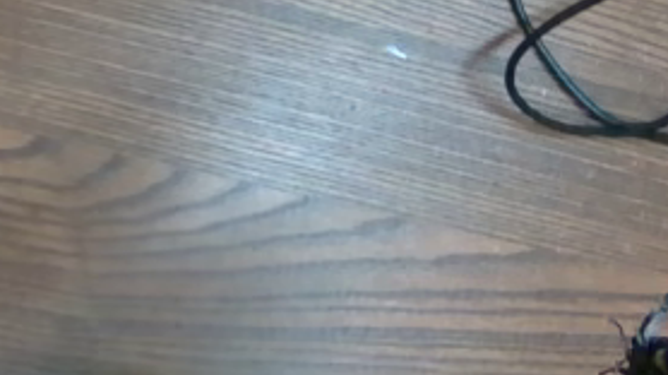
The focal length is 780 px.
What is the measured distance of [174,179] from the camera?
377 millimetres

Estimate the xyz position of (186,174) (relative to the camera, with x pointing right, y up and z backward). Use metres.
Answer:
(-0.073, 0.007, -0.378)

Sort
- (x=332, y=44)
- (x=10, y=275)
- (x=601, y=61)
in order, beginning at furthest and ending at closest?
(x=601, y=61)
(x=332, y=44)
(x=10, y=275)

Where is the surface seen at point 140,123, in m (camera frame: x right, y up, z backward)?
(-0.095, 0.031, -0.373)

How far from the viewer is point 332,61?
1.280 ft

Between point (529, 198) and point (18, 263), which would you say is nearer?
point (18, 263)

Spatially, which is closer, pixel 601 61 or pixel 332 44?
pixel 332 44

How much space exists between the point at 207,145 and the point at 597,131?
199mm

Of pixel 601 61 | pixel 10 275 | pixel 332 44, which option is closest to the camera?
pixel 10 275

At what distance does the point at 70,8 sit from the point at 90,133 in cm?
6.2

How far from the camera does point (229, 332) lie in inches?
15.09

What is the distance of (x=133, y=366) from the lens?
0.375 metres

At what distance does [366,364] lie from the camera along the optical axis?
1.301 ft

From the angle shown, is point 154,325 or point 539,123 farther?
point 539,123

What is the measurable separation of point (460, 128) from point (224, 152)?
0.393 feet

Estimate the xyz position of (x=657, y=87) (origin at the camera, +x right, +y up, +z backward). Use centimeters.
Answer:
(16.8, 5.3, -42.3)

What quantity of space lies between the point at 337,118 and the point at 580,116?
0.417 feet

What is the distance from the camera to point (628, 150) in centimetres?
42.0

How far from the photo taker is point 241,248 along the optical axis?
0.384 m

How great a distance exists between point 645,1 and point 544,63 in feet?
0.221

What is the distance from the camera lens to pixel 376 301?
39.7cm

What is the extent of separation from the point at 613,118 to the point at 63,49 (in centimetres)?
28.1

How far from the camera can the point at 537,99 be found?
0.411m
